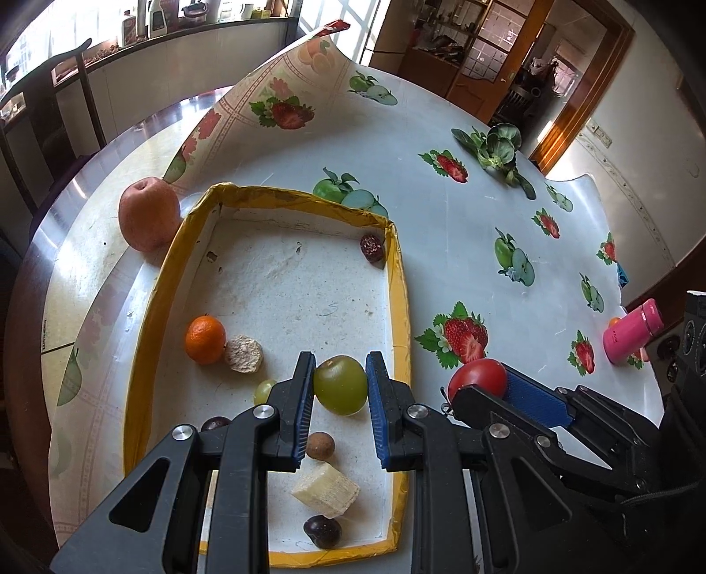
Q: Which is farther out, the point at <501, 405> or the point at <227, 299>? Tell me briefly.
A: The point at <227, 299>, I'd say.
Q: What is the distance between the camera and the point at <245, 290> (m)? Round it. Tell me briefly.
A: It's 0.23 metres away.
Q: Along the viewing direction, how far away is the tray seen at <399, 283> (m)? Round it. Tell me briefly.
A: The tray seen at <399, 283> sits about 0.23 metres away.
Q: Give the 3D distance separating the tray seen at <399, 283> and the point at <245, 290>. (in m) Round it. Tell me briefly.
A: Just about 0.13 metres.
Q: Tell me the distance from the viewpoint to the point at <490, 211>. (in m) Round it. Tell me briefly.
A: 0.36 metres or so.
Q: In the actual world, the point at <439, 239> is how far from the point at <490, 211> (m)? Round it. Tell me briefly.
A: Roughly 0.13 metres in a straight line.
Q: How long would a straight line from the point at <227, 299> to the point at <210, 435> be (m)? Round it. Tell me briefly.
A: About 0.17 metres, straight-line.
